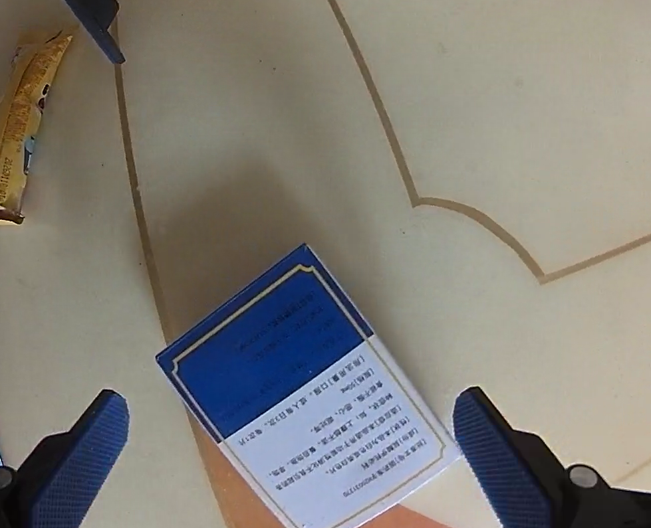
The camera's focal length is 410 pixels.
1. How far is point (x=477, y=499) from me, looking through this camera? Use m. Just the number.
0.133
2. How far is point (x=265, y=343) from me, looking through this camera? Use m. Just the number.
0.119
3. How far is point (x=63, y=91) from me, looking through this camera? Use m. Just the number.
0.154
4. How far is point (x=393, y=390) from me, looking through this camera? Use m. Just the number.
0.117
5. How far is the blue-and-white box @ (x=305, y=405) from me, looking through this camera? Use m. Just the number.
0.117
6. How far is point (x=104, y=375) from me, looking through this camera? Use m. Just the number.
0.141
